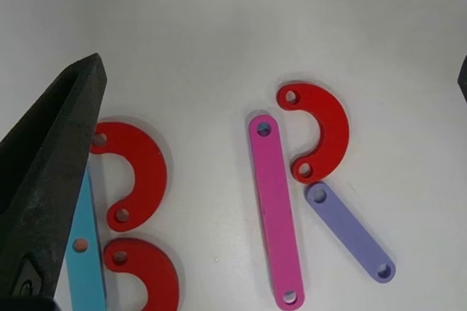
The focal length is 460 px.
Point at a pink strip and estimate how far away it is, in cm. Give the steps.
Pixel: (269, 164)
Edge pixels: (262, 115), (291, 310)
Apparent size = sqrt((291 - 262)^2 + (310 - 115)^2) = 197 px
Physical size: about 13.3 cm
Depth = focal length * physical size / apparent size = 460 * 13.3 / 197 = 31.1 cm
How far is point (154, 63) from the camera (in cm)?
30.5
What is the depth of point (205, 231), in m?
0.30
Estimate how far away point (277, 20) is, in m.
0.32
